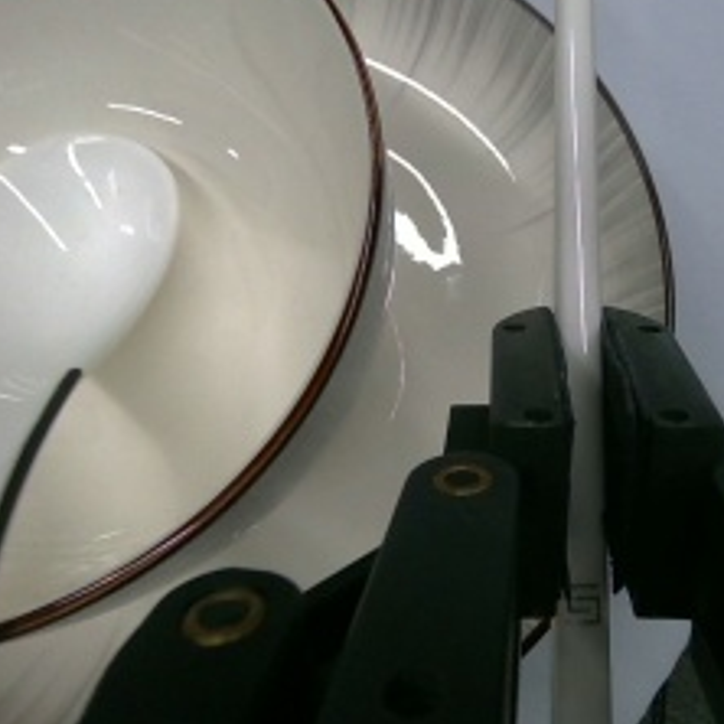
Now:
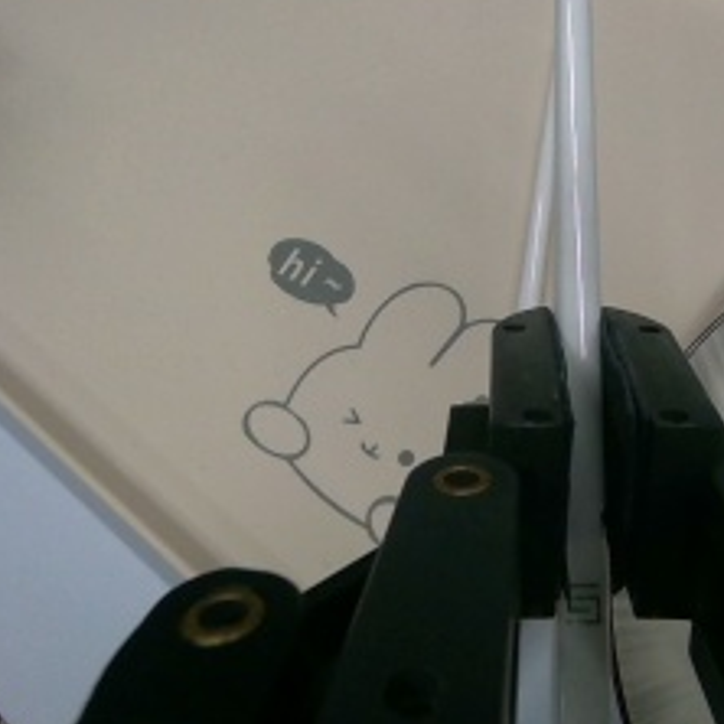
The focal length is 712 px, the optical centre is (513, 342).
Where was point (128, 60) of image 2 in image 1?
out of view
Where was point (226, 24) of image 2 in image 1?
out of view
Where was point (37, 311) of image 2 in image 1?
out of view
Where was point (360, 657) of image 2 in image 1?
on the gripper
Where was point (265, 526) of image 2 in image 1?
out of view
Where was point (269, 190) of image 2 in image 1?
out of view
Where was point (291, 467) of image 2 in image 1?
out of view
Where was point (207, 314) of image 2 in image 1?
out of view
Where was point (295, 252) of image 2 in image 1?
out of view
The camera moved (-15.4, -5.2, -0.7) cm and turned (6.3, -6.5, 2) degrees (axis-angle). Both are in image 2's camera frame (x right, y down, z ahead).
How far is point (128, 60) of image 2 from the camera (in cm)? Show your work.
Same point in image 1: out of view, so can't triangulate
Depth ≈ 26.2 cm
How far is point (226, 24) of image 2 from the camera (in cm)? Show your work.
Same point in image 1: out of view, so can't triangulate
Depth ≈ 26.6 cm
